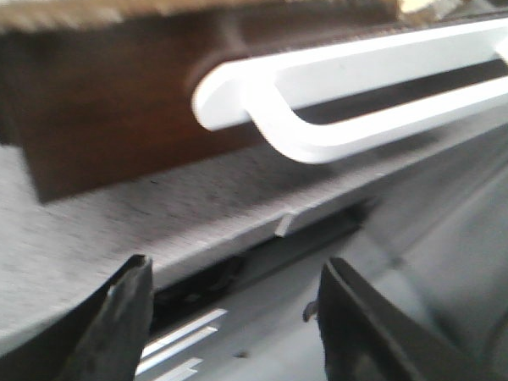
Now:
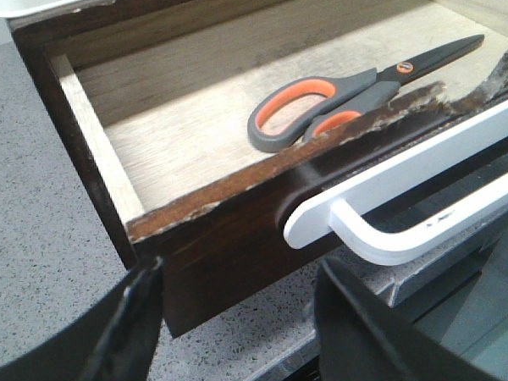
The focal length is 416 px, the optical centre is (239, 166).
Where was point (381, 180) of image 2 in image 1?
[313, 71]
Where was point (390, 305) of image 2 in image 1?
[282, 234]
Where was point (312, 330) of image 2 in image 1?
[198, 242]
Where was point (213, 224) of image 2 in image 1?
[110, 54]
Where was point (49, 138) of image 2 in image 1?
out of view
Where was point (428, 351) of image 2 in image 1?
on the gripper
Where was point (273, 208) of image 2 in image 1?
[190, 63]
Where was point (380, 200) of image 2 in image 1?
[306, 97]
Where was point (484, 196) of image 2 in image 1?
[410, 110]
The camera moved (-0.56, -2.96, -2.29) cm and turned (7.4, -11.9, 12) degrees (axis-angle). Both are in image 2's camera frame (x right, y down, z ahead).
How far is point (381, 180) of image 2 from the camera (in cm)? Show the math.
In image 1: (313, 71)
Lens distortion: small
Corrected for the turn = (313, 71) rotated by (-7.4, 11.9, -12) degrees = (386, 99)
Parallax in y = 99 - 180 = -81 px
Pixels from centre = 99 - 166 = -67 px
Depth = (focal length × move down - pixels from centre × move ahead) / parallax = (416 × (-2.96) - (-67) × (-2.29)) / (-81) = (-1231.36 - 153.43) / (-81) = -1384.79 / (-81) = 17.1 cm
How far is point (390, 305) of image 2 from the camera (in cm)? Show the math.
In image 1: (282, 234)
Lens distortion: small
Corrected for the turn = (282, 234) rotated by (-7.4, 11.9, -12) degrees = (395, 274)
Parallax in y = 274 - 305 = -31 px
Pixels from centre = 274 - 166 = 108 px
Depth = (focal length × move down - pixels from centre × move ahead) / parallax = (416 × (-2.96) - 108 × (-2.29)) / (-31) = (-1231.36 - (-247.32)) / (-31) = -984.04 / (-31) = 31.7 cm
